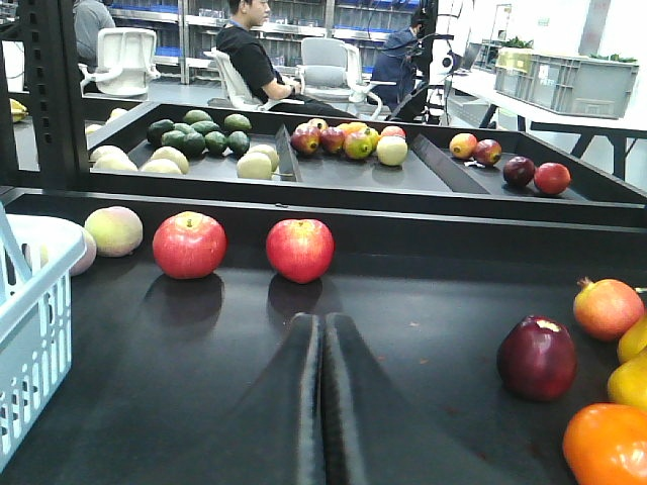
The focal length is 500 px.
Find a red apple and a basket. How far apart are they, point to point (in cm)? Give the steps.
Red apple: pixel (189, 241), depth ≈ 67.7 cm
Basket: pixel (34, 298), depth ≈ 38.2 cm
Difference in the image plane ≈ 5.2 cm
Depth difference = 67.7 - 38.2 = 29.5 cm
Distance = √(difference in the image plane² + depth difference²) = √(5.2² + 29.5²) = 30.0 cm
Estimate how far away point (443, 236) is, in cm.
84.8
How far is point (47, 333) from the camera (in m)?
0.44
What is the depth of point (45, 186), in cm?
81.6
